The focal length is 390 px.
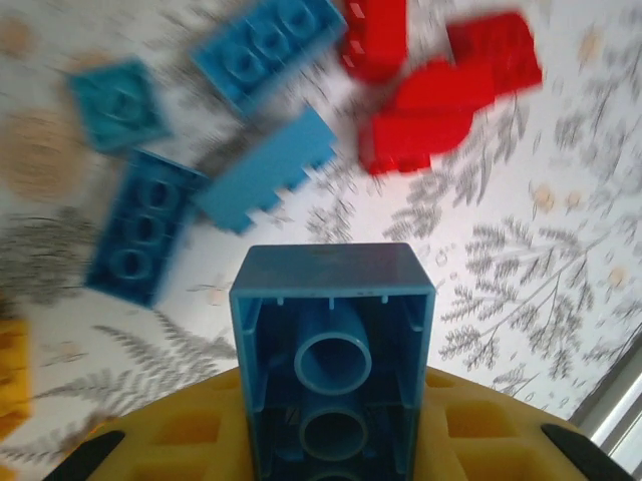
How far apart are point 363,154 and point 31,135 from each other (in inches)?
6.10

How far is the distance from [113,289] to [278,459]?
4.70 inches

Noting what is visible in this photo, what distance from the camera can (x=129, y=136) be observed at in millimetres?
163

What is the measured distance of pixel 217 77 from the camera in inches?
6.62

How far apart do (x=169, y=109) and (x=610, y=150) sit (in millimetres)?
243

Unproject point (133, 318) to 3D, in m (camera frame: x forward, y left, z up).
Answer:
(0.190, 0.093, -0.038)

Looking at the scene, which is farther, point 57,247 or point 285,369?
point 57,247

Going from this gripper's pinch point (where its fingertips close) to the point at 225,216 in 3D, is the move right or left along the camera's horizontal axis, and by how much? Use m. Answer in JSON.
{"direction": "left", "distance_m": 0.043}

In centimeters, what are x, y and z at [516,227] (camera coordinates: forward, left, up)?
(21.7, -10.7, 0.7)

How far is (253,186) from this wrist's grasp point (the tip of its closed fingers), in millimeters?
96

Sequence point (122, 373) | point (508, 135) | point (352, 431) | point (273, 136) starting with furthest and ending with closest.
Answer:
point (508, 135) → point (122, 373) → point (273, 136) → point (352, 431)

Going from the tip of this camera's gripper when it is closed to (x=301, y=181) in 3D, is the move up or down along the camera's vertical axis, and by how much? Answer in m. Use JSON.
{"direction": "up", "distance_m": 0.060}

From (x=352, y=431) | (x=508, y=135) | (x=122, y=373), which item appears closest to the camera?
(x=352, y=431)

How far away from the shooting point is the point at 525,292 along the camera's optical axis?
22.1 centimetres

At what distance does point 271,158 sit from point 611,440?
0.824ft

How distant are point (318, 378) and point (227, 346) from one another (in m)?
0.135

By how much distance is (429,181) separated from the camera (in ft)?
0.684

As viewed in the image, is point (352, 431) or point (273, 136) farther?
point (273, 136)

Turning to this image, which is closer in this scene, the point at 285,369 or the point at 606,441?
the point at 285,369

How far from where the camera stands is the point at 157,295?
16.8 cm

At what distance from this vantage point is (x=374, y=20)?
168mm

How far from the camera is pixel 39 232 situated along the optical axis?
0.181 m

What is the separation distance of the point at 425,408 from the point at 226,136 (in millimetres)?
160

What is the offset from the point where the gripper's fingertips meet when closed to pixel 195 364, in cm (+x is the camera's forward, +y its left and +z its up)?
(10.2, 6.7, -2.8)

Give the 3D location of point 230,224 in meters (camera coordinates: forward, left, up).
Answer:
(0.164, 0.039, 0.007)

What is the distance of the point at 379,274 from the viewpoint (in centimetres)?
7.1

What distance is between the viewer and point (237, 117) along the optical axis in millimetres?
191
